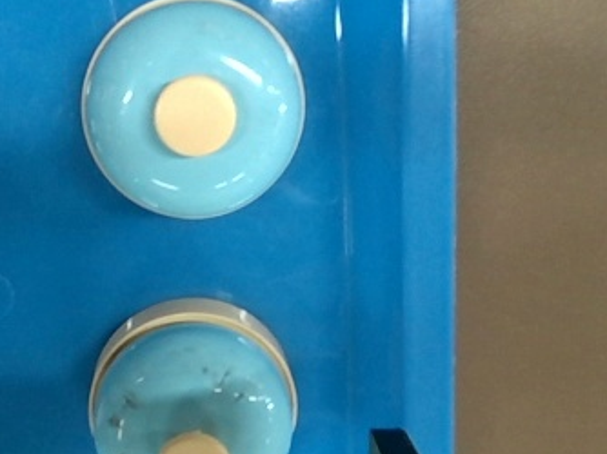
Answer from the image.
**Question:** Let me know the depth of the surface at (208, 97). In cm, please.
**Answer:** 16.7 centimetres

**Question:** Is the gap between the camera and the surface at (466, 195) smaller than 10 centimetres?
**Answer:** no

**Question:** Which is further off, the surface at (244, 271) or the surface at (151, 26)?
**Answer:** the surface at (244, 271)

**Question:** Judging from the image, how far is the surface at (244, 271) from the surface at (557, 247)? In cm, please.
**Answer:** 10.1 centimetres

